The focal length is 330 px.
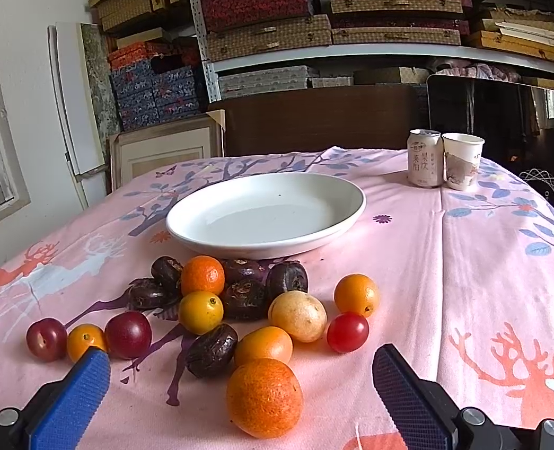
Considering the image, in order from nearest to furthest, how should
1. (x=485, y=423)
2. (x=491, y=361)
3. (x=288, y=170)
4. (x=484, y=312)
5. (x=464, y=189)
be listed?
(x=485, y=423) < (x=491, y=361) < (x=484, y=312) < (x=464, y=189) < (x=288, y=170)

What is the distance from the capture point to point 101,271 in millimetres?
368

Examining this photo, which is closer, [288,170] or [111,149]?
[288,170]

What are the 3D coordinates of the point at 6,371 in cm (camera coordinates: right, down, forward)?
(-25.3, 13.3, 20.4)

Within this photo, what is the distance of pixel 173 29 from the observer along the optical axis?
1.596 m

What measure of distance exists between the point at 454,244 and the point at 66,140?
5.272 ft

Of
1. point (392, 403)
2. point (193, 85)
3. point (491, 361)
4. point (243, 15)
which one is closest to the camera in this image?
point (392, 403)

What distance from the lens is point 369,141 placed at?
123.3 cm

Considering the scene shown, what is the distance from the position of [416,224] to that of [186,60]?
150.9 cm

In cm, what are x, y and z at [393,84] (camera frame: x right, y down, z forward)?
(45.9, -55.0, 113.6)

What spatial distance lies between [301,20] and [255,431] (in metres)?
1.354

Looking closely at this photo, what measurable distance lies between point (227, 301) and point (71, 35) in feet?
5.561

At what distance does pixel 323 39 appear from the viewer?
45.00 inches

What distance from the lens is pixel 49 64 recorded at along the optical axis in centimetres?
114.3

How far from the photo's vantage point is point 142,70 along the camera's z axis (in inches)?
57.54

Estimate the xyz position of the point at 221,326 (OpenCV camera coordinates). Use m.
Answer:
(-0.037, 0.070, 0.215)

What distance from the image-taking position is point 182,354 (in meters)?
0.233

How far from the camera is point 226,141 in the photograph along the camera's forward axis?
1.401 m

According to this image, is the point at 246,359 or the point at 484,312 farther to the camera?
the point at 484,312

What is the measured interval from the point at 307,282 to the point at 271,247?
0.164ft

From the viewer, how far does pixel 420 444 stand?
69 mm

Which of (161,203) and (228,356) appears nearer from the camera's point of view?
(228,356)

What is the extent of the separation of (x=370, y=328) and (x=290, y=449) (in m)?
0.117
